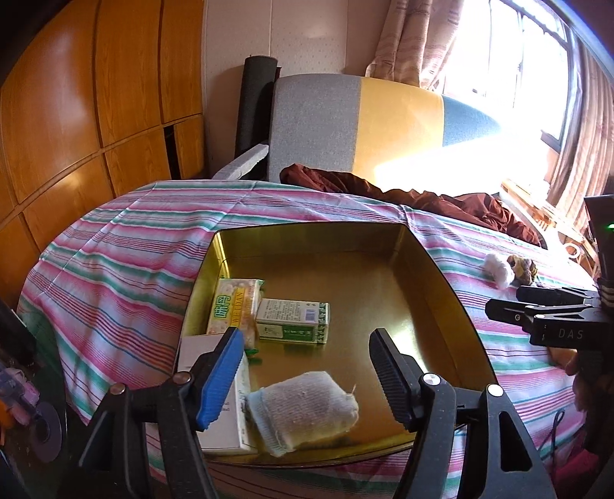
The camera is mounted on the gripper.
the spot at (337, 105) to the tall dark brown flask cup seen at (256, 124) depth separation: not found
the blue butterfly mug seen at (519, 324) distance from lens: not found
measured depth of the gold tin tray seen at (441, 276): 243 mm
real distance the spot at (328, 458) to the spot at (252, 150): 1012 mm
